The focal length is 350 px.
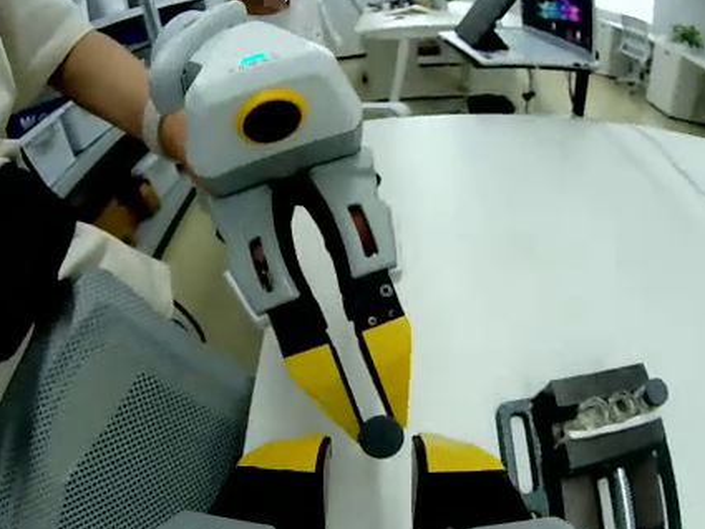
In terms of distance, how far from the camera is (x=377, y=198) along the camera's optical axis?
0.16m

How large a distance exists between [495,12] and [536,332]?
2.099ft

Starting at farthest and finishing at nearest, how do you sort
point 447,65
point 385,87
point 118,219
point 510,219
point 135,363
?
point 447,65, point 385,87, point 118,219, point 510,219, point 135,363

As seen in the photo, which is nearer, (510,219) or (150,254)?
(510,219)

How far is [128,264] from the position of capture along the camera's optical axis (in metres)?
0.22

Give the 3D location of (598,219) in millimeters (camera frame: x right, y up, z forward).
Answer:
(289, 54, 340)

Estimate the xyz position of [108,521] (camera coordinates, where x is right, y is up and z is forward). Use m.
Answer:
(-0.162, -0.168, 0.141)

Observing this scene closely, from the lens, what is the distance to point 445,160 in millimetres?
465

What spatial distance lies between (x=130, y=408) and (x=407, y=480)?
0.19m

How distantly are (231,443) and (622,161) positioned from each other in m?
0.64

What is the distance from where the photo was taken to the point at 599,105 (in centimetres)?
232.3

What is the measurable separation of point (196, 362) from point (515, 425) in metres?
0.24

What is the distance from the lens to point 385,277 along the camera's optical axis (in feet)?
0.50

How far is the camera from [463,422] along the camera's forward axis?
8.67 inches

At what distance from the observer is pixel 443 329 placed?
0.28 metres

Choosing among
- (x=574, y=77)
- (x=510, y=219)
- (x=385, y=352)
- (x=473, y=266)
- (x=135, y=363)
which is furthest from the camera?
(x=574, y=77)

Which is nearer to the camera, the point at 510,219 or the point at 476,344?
the point at 476,344

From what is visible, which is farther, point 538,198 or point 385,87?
point 385,87

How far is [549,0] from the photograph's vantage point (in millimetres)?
527

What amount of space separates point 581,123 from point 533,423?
1.899 ft

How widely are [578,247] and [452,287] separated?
0.15 m

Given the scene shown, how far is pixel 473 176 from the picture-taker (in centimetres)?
42.6

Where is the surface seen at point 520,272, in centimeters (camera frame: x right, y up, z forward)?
(15.8, -0.8, 30.5)
